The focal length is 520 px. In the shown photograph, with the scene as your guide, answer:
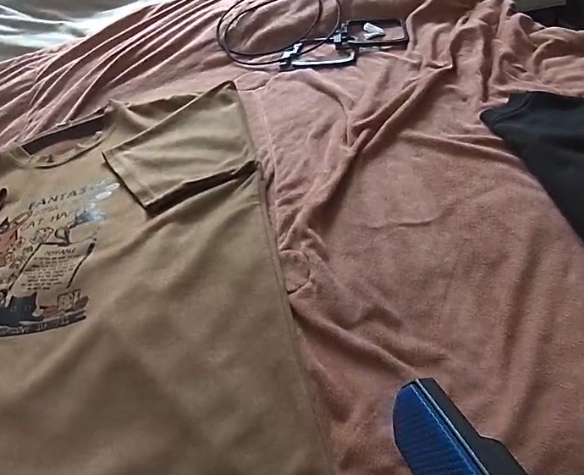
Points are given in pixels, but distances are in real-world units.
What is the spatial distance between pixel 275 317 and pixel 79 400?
165 millimetres

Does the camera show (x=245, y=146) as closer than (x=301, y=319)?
No

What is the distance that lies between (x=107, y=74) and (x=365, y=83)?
42.8 cm

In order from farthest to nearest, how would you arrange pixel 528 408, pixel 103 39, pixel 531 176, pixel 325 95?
pixel 103 39 → pixel 325 95 → pixel 531 176 → pixel 528 408

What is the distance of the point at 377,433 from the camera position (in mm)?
334

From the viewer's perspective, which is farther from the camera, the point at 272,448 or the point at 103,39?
the point at 103,39

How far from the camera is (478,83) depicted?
0.595 m

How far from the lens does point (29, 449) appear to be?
0.352 metres

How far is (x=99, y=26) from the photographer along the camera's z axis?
1011mm

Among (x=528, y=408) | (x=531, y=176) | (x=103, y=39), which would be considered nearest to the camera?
(x=528, y=408)

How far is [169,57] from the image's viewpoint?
81.5cm

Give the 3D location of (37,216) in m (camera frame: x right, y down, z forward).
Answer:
(-0.301, -0.026, 0.588)

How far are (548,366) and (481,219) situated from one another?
15.1 centimetres

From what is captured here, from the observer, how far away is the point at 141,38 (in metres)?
0.880

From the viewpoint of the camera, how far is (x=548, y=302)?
1.239ft

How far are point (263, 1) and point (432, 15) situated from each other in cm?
28.3

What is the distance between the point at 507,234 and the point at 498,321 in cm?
8.7

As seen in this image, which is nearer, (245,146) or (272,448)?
(272,448)

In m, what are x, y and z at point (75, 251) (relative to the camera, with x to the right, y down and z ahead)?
(-0.220, 0.014, 0.517)

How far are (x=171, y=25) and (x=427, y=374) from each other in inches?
29.87

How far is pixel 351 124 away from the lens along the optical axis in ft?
1.905

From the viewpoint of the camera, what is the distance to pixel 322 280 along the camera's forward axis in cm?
43.1

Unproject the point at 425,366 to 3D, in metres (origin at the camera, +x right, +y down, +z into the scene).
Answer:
(0.097, 0.089, 0.365)
